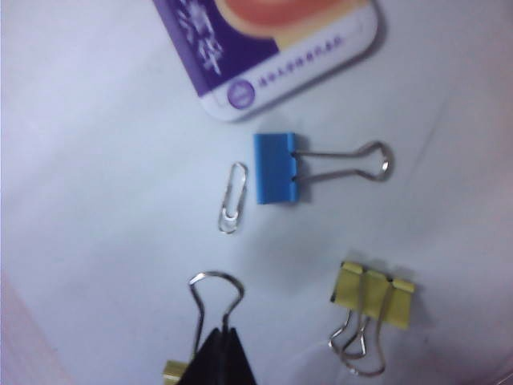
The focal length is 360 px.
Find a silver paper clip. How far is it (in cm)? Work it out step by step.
Location: (232, 198)
Edges: (225, 233), (242, 163)
Size in pixels = sqrt((242 - 225)**2 + (233 - 163)**2) = 72 px
Physical size ~ 2.9 cm
Distance = focal length * physical size / size in pixels = 360 * 2.9 / 72 = 14.5 cm
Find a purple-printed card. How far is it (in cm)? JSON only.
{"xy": [272, 47], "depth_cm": 13.2}
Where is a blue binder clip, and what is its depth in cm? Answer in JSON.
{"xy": [277, 168], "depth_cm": 13.2}
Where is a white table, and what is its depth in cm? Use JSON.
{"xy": [97, 241], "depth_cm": 15.8}
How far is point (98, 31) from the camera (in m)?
0.148
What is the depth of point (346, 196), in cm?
13.5
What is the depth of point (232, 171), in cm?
14.3
